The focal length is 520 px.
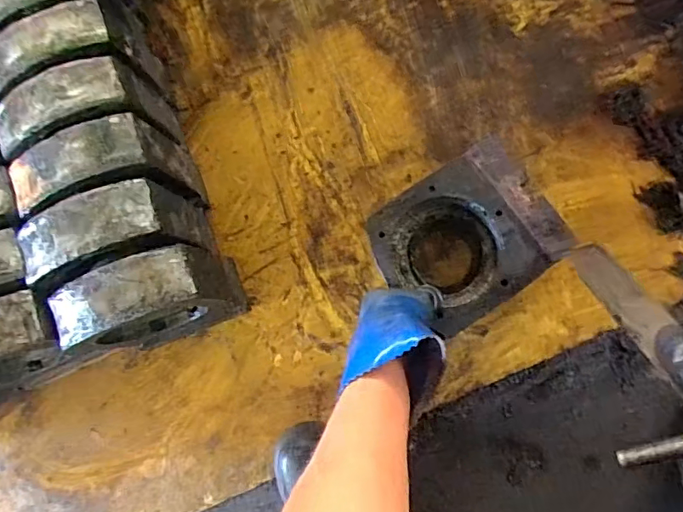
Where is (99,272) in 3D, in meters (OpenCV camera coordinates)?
(-0.226, 0.015, 0.484)

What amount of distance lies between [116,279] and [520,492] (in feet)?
1.603

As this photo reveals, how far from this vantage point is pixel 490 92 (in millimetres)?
634

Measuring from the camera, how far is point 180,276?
498mm

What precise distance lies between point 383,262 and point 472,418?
0.210 meters

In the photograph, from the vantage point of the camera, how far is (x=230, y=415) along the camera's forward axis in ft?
2.066

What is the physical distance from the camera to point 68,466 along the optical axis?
0.635m

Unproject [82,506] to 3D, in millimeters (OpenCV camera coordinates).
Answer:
(-311, 301, 623)

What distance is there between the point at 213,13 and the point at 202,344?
0.440 metres

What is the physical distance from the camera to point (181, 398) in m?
0.640

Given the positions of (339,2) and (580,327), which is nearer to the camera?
(580,327)

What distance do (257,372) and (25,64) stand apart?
1.371 feet

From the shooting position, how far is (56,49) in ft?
1.740

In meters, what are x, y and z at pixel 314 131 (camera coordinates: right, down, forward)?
(-0.035, -0.158, 0.662)

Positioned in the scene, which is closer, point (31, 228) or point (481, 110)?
point (31, 228)

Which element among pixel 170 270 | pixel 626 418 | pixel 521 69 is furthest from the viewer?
pixel 521 69

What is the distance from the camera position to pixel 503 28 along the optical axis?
0.638 m

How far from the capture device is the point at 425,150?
64.2 centimetres

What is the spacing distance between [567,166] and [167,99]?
499 mm

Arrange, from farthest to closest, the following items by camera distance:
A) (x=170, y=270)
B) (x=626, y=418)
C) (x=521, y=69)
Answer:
1. (x=521, y=69)
2. (x=626, y=418)
3. (x=170, y=270)

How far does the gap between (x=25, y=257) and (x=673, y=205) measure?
26.92 inches

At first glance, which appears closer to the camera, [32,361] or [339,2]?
[32,361]

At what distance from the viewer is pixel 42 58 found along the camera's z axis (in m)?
0.529
